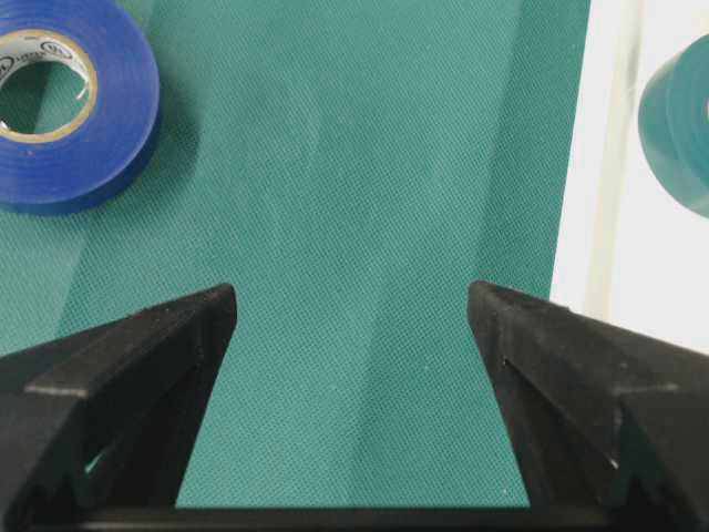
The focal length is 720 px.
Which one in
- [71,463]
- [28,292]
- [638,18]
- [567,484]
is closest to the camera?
[71,463]

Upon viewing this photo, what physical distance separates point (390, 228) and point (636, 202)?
9.7cm

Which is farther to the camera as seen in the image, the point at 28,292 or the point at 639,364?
the point at 28,292

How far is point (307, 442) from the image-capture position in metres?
0.244

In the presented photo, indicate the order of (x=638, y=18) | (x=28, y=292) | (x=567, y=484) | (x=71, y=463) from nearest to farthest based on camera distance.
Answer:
(x=71, y=463)
(x=567, y=484)
(x=28, y=292)
(x=638, y=18)

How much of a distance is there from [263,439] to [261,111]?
0.115m

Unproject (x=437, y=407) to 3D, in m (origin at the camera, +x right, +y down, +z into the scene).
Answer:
(0.031, 0.047, 0.252)

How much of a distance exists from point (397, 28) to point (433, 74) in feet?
0.074

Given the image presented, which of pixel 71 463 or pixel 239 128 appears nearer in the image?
pixel 71 463

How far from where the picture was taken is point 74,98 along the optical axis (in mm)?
249

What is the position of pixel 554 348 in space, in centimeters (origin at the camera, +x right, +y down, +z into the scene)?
(3.0, 1.1, 10.6)

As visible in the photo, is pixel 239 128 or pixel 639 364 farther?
pixel 239 128

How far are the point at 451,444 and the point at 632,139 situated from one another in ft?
0.448

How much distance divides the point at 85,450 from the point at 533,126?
22.4 centimetres

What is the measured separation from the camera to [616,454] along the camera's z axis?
8.6cm

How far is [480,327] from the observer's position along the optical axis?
5.86 inches

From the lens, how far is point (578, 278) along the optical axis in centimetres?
26.7

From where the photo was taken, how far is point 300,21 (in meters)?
0.266

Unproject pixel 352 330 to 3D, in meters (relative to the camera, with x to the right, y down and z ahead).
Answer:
(0.002, 0.020, 0.252)

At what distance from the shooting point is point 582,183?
0.272 meters

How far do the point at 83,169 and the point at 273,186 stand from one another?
0.208 feet

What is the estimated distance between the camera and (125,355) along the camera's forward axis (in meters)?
0.103

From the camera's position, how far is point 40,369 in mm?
96
